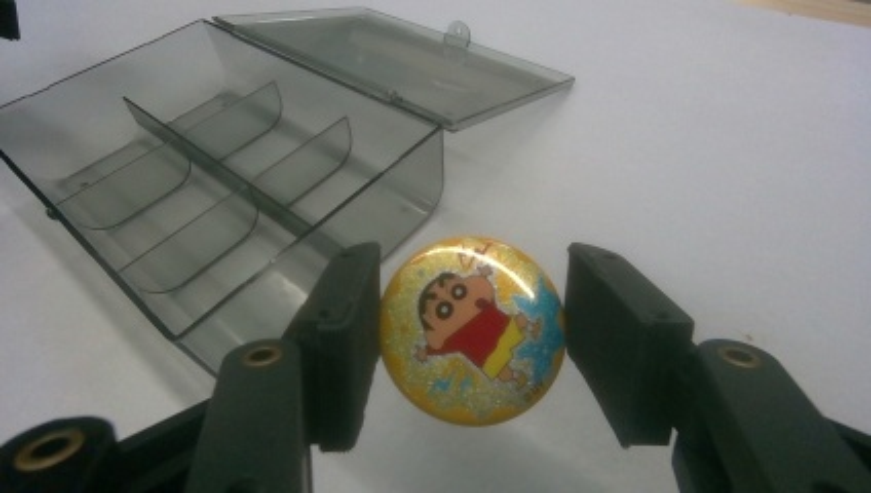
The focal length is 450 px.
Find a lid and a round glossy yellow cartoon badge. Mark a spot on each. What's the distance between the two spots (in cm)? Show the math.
Lid: pixel (418, 66), depth ≈ 29.6 cm
Round glossy yellow cartoon badge: pixel (473, 344), depth ≈ 8.6 cm
Gap across the image ≈ 13.9 cm
Depth gap = 29.6 − 8.6 = 21.0 cm
Distance = √(gap across the image² + depth gap²) = √(13.9² + 21.0²) = 25.2 cm
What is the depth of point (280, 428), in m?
0.054
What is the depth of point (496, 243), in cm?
9.2
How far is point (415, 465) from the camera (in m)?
0.145
